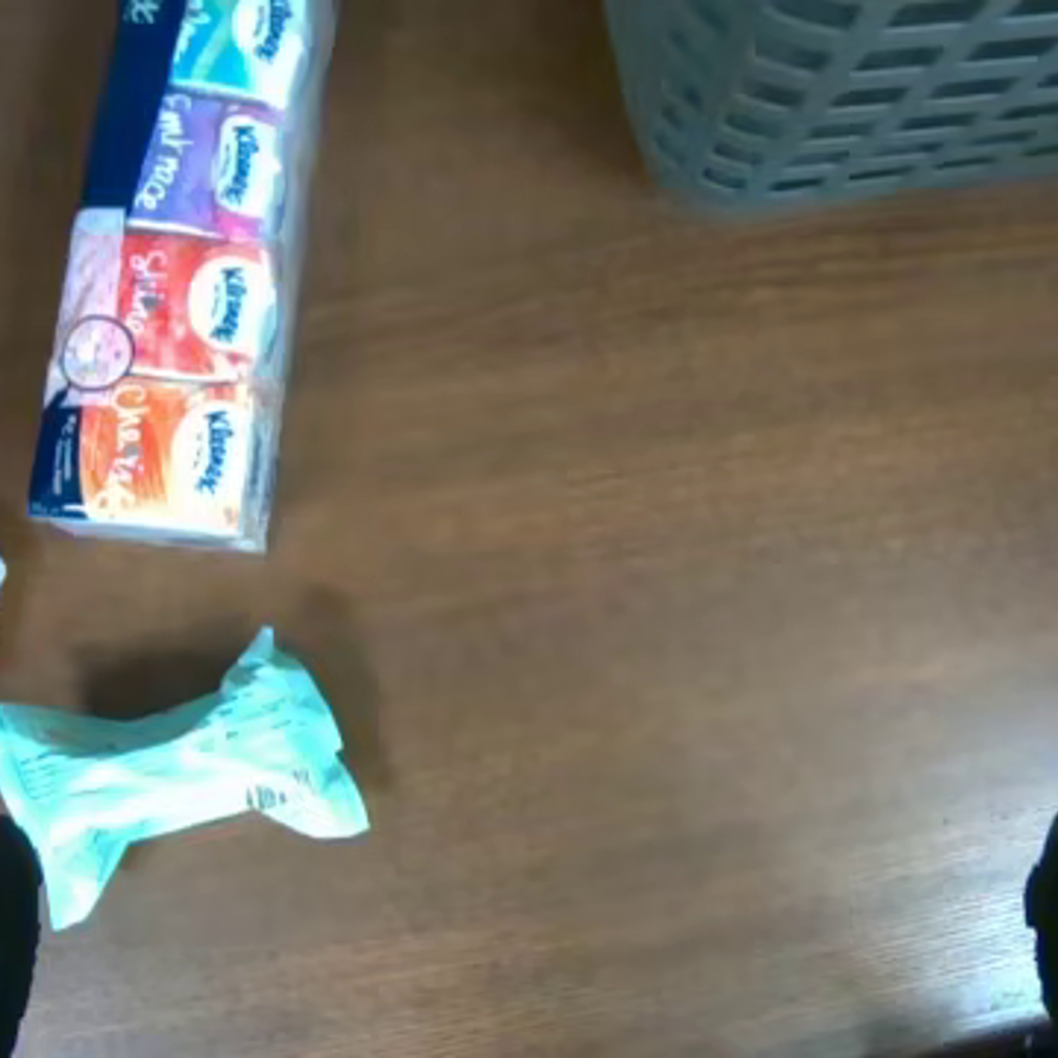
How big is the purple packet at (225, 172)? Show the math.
Actual size ≈ 4.8 cm
Opposite edges: (146, 156), (282, 184)
Apparent size = √((282 - 146)² + (184 - 156)²) = 139 px
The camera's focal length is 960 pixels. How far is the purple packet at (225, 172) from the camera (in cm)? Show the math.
Distance = focal length × actual size / apparent size = 960 × 4.8 / 139 = 33.2 cm
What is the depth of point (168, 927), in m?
0.358
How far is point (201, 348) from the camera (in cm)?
33.4
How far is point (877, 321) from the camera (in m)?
0.416
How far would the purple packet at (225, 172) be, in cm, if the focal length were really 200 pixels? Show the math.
Distance = focal length × actual size / apparent size = 200 × 4.8 / 139 = 6.9 cm
